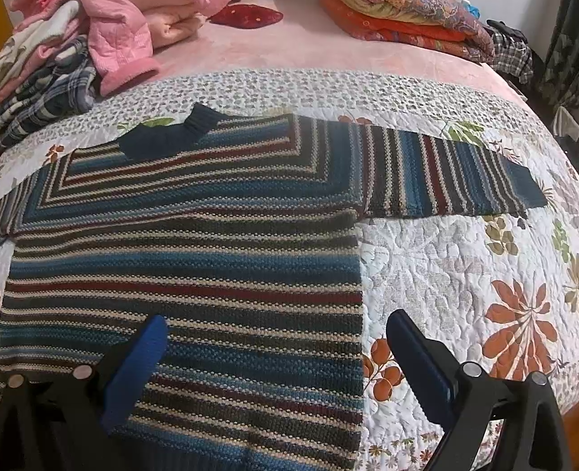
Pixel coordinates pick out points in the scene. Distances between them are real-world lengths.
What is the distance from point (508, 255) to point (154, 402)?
0.454m

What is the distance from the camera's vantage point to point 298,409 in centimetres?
21.3

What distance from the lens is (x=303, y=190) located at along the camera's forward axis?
1.074 ft

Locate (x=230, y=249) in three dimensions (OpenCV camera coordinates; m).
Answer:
(-0.063, 0.015, 0.293)

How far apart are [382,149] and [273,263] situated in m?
0.227

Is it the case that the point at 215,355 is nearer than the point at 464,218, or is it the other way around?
the point at 215,355

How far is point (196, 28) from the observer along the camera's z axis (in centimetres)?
66.4

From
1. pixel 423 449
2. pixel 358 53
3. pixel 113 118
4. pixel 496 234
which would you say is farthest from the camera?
pixel 358 53

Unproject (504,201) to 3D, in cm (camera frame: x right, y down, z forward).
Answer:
(33.2, -5.0, 32.6)

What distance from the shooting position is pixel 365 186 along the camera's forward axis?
1.061 ft

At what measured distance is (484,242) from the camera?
0.299 metres

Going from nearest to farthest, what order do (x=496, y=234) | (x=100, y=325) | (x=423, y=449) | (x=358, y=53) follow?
(x=423, y=449)
(x=100, y=325)
(x=496, y=234)
(x=358, y=53)

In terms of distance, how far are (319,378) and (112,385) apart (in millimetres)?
203

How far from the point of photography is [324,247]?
29.0 cm

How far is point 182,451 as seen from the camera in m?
0.183

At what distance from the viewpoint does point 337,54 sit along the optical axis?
55.6 centimetres

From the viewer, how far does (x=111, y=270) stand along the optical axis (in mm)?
275

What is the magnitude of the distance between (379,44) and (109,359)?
84.7cm

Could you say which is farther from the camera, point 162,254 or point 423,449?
point 162,254

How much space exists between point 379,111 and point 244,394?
1.511 ft

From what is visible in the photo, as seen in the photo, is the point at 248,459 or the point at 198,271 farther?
the point at 198,271

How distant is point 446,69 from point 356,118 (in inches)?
16.92

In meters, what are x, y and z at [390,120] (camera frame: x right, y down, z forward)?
(0.172, -0.191, 0.413)
